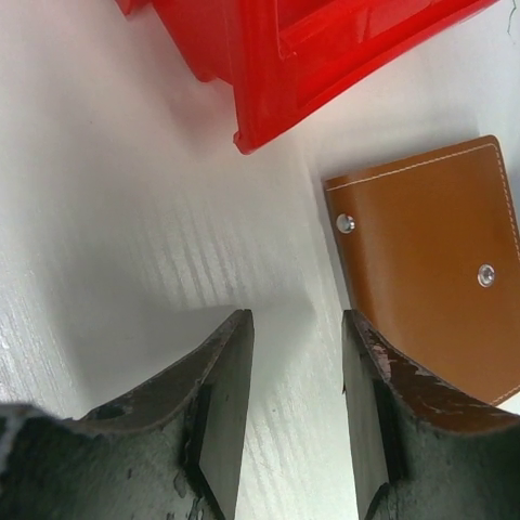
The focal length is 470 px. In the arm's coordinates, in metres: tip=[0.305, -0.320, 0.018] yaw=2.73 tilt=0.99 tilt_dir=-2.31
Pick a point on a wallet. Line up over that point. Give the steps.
Wallet: at (420, 208)
Where the gripper would land: (282, 317)
Offset right in the picture: about 0.050 m
Offset up in the picture: about 0.038 m
Picture right, in the arm's axes = (cos(yaw), sin(yaw)) = (cos(2.73), sin(2.73)) = (-0.916, 0.400)
Picture up, in the arm's axes = (-sin(yaw), cos(yaw)) = (-0.400, -0.916)
Move = offset right * picture right + offset up * picture up = 0.050 * (-0.916, 0.400) + 0.038 * (-0.400, -0.916) = (-0.061, -0.015) m
Target = tip + move = (0.305, -0.320) + (-0.061, -0.015) = (0.244, -0.335) m
Distance to move = sqrt((-0.061)^2 + (-0.015)^2) = 0.063 m
Lined up to begin with (within 0.02 m)? 0.063 >= 0.02, so no
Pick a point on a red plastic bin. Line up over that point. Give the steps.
Red plastic bin: at (293, 49)
Where the gripper would land: (282, 317)
Offset right in the picture: about -0.019 m (measured parallel to the ground, though from here the point appears right of the landing spot)
Offset up in the picture: about 0.066 m
Picture right, in the arm's axes = (cos(yaw), sin(yaw)) = (cos(2.73), sin(2.73)) = (-0.916, 0.400)
Picture up, in the arm's axes = (-sin(yaw), cos(yaw)) = (-0.400, -0.916)
Move = offset right * picture right + offset up * picture up = -0.019 * (-0.916, 0.400) + 0.066 * (-0.400, -0.916) = (-0.009, -0.068) m
Target = tip + move = (0.305, -0.320) + (-0.009, -0.068) = (0.296, -0.388) m
Distance to move = sqrt((-0.009)^2 + (-0.068)^2) = 0.069 m
Lined up to begin with (within 0.02 m)? 0.069 >= 0.02, so no
